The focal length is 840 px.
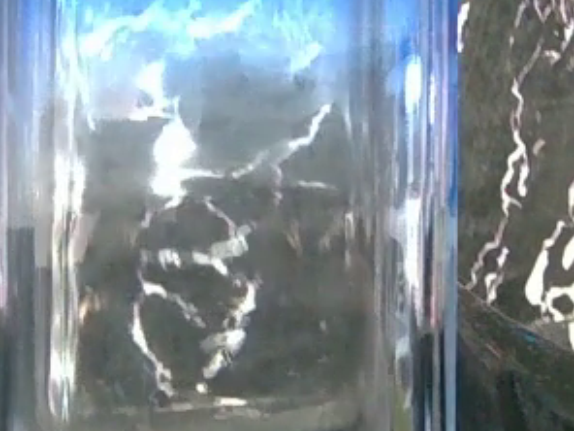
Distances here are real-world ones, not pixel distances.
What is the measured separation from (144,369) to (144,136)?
27 mm

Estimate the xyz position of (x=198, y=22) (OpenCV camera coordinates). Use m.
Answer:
(-0.010, -0.023, 0.097)

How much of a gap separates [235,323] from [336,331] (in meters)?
0.012

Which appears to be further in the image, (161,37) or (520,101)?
(520,101)

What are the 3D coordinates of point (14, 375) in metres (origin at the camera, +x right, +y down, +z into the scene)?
(-0.032, 0.019, 0.097)

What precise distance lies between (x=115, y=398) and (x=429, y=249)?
41 mm

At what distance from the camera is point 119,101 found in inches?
3.80

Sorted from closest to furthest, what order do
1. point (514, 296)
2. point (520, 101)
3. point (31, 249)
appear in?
point (31, 249) < point (520, 101) < point (514, 296)

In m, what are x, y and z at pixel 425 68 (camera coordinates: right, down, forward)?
(0.017, -0.018, 0.102)

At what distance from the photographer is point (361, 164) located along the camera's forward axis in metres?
0.101

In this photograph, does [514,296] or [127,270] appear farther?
[514,296]

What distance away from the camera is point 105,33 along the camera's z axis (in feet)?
0.314

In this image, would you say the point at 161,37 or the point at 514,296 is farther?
the point at 514,296

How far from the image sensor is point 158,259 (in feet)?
0.321

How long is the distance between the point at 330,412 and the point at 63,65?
0.051 meters

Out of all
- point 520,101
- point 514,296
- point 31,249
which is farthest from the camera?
point 514,296

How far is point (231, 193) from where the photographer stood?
0.324 ft

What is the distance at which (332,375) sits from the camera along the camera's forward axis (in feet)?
0.331

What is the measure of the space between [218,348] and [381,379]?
2.0 cm

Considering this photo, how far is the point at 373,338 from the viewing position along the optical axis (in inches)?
4.01

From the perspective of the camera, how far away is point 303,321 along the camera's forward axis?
0.100 m

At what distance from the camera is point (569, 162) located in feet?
1.105
